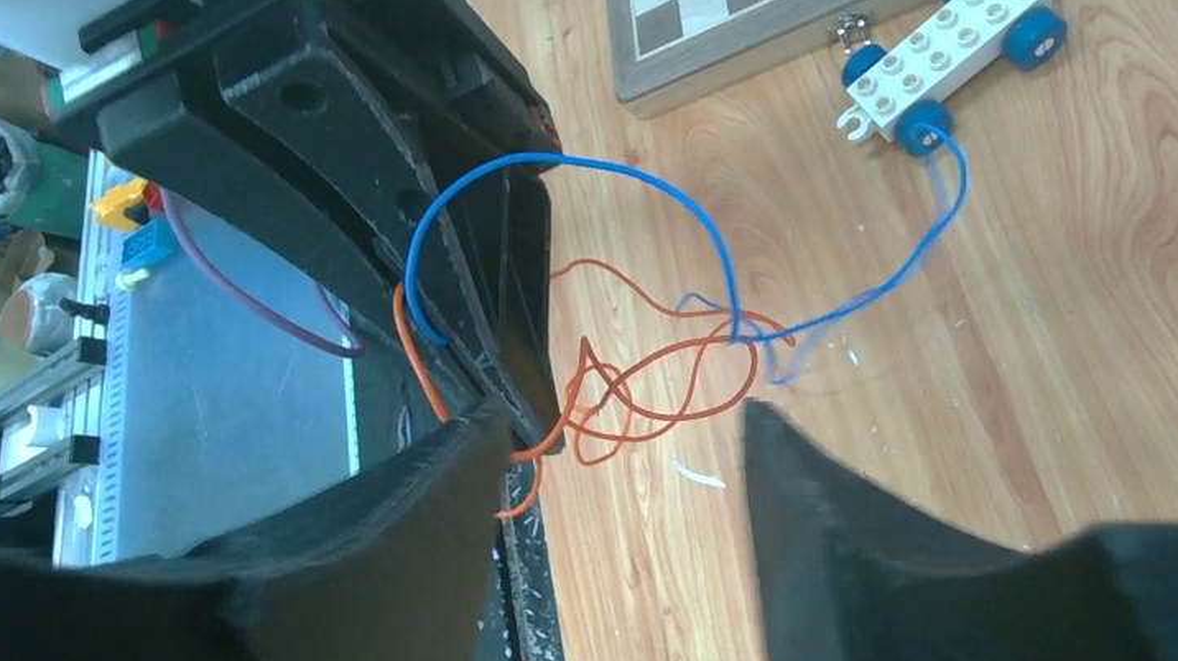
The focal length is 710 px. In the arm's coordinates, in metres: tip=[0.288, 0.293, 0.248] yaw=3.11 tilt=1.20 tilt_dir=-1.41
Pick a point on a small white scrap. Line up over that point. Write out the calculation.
Small white scrap: at (709, 480)
Going straight down, the gripper lands at: (854, 482)
Error right in the image ~ -0.079 m
Error up in the image ~ 0.004 m
Image right, in the arm's axes = (cos(yaw), sin(yaw)) = (cos(3.11), sin(3.11)) = (-1.000, 0.032)
Image up, in the arm's axes = (-sin(yaw), cos(yaw)) = (-0.032, -1.000)
Move = error right * image right + error up * image up = -0.079 * (-1.000, 0.032) + 0.004 * (-0.032, -1.000) = (0.079, -0.007) m
Target = tip + move = (0.288, 0.293) + (0.079, -0.007) = (0.367, 0.286) m
Length of the move = sqrt(0.079**2 + (-0.007)**2) = 0.079 m
Lined up before the move (within 0.02 m)? 0.079 >= 0.02, so no
